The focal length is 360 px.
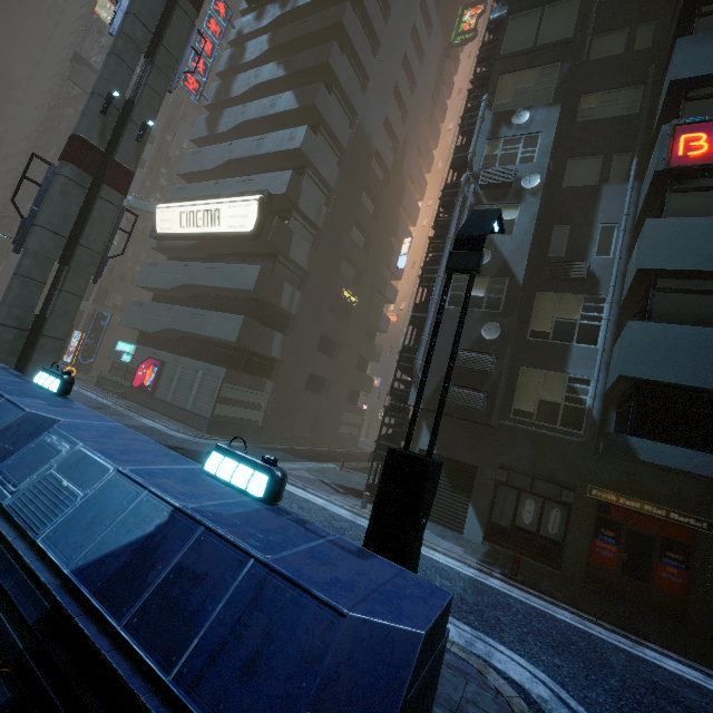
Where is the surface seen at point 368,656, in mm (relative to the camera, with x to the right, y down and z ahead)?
(79, 2023, 2402)

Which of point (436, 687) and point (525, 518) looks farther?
point (525, 518)

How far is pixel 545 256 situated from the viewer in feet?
45.3

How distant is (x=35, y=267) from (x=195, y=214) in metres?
12.3

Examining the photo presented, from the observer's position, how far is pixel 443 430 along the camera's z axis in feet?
45.6

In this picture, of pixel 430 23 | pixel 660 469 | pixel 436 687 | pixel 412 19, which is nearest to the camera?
pixel 436 687

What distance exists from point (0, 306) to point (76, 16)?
284ft

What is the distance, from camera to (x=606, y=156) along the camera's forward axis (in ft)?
44.9

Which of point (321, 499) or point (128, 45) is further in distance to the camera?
point (128, 45)

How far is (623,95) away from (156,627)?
68.1ft

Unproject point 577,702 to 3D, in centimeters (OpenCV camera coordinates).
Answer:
(339, 531, 547)

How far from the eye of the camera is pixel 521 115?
45.4ft

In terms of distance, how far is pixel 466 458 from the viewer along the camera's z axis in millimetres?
13281

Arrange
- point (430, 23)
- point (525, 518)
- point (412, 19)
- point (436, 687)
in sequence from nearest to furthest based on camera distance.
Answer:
point (436, 687), point (525, 518), point (412, 19), point (430, 23)

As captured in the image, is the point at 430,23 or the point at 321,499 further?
the point at 430,23

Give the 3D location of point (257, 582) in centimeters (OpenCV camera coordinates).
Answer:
(-78, 179, 282)

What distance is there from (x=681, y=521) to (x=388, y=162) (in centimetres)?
2912

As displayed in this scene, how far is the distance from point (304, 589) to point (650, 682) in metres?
8.24

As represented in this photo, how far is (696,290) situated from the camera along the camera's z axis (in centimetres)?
917

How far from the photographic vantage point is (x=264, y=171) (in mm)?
23984

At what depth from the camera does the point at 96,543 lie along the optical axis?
3.42 m

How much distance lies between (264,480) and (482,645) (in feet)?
17.3

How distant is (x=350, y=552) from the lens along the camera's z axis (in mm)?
3588
